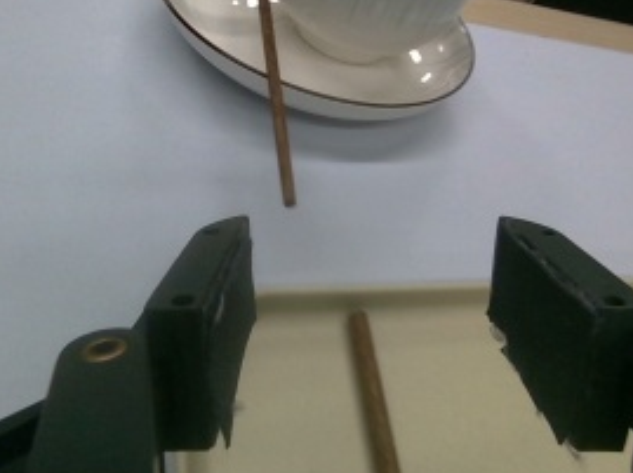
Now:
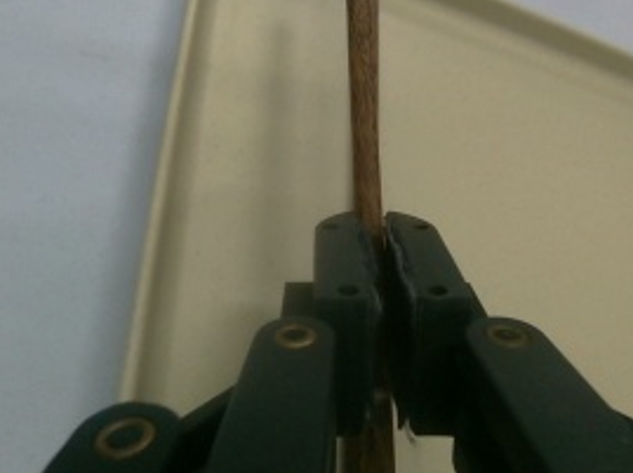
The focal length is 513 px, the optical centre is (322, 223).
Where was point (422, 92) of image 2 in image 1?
[441, 434]
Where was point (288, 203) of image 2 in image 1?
out of view
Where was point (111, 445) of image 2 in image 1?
on the gripper
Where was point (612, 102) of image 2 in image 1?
hidden
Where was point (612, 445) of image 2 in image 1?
on the gripper
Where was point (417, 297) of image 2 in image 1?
on the gripper
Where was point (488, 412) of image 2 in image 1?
on the gripper
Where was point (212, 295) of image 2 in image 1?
out of view
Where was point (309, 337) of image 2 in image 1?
on the gripper
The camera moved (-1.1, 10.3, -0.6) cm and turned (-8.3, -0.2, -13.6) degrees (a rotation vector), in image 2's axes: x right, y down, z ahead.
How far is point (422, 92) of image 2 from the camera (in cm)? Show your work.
Match in image 1: (441, 434)
Lens distortion: small
Without the rotation = (441, 434) rotated by (8.3, 0.2, 13.6) degrees = (395, 373)
Parallax in y = 373 - 92 = 281 px
Pixels from centre = 373 - 223 = 150 px
Depth = (focal length * move down - pixels from centre * move ahead) / parallax = (513 * 10.3 - 150 * (-0.6)) / 281 = (5283.9 - (-90)) / 281 = 5373.9 / 281 = 19.1 cm
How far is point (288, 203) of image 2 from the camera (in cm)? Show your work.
Match in image 1: out of view, so can't triangulate
Estimated depth ≈ 14.6 cm
